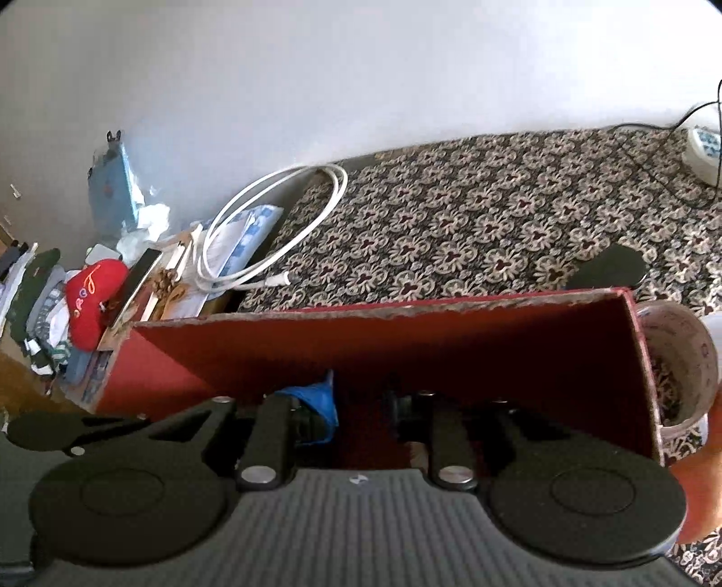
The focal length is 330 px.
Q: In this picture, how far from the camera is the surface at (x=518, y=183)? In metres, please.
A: 0.339
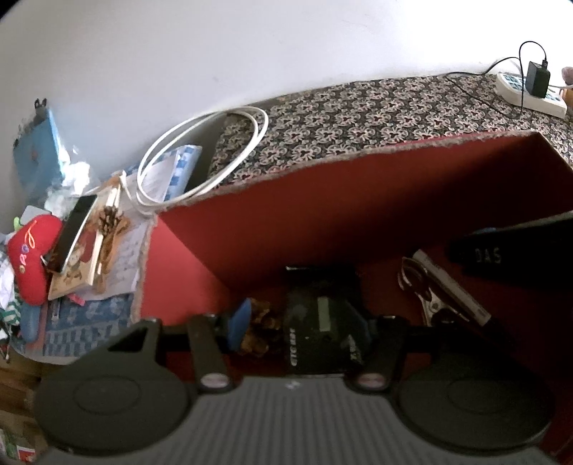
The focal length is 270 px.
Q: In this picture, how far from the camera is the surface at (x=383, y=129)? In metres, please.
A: 0.356
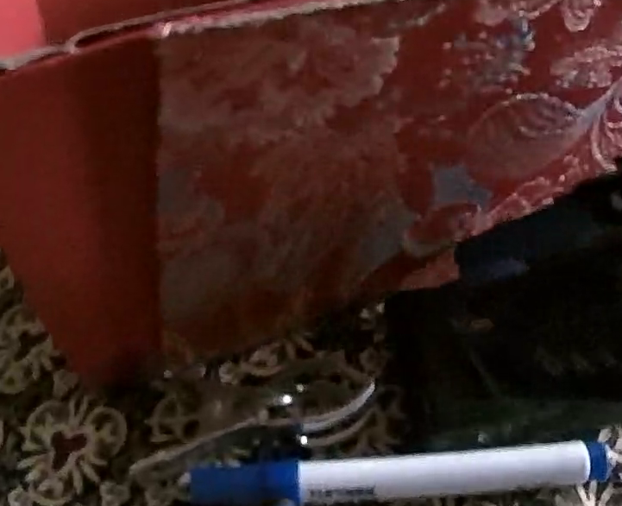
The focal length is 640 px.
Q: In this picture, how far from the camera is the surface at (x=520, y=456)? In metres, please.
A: 0.180
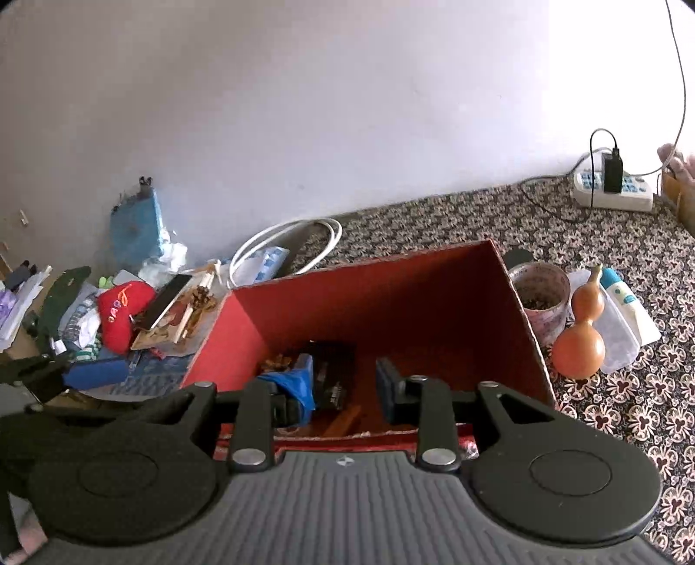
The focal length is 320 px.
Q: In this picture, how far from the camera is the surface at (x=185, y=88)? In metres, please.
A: 0.581
